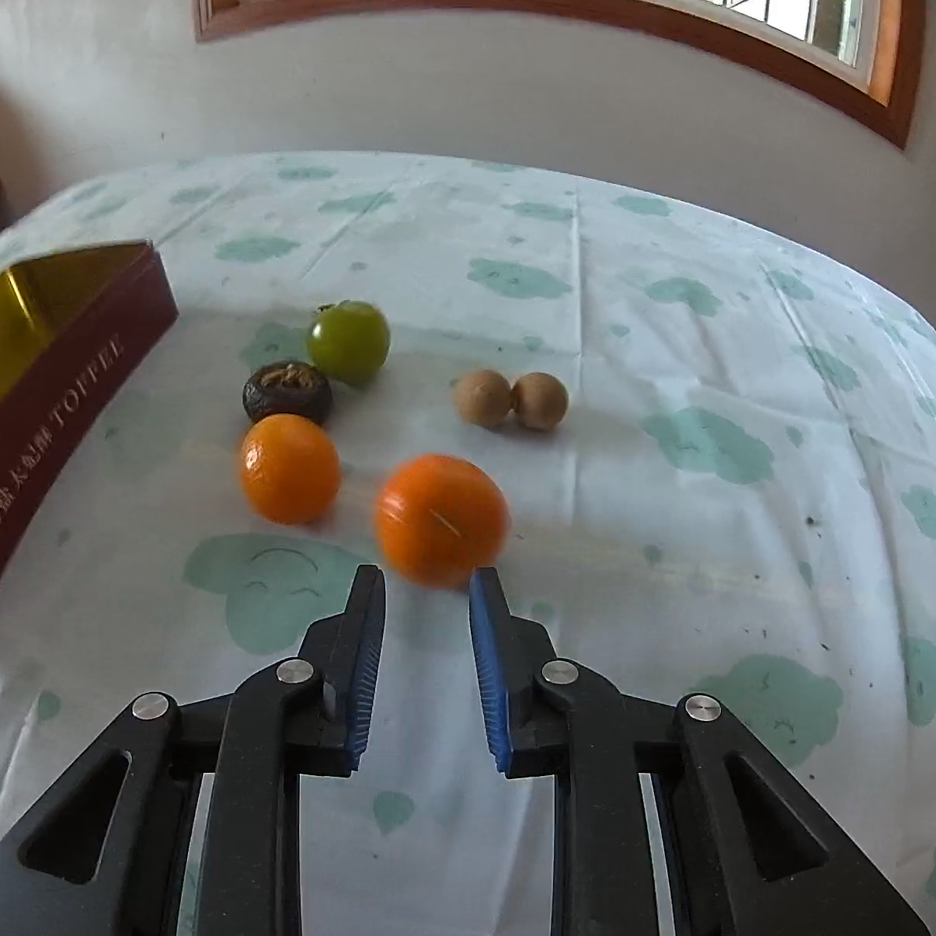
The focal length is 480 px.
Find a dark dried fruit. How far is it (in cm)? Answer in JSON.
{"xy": [286, 387], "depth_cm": 18.2}
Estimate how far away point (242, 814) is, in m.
0.045
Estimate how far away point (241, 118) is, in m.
0.849
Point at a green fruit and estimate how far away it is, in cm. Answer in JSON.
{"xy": [350, 337], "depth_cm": 19.1}
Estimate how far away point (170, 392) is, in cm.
20.8
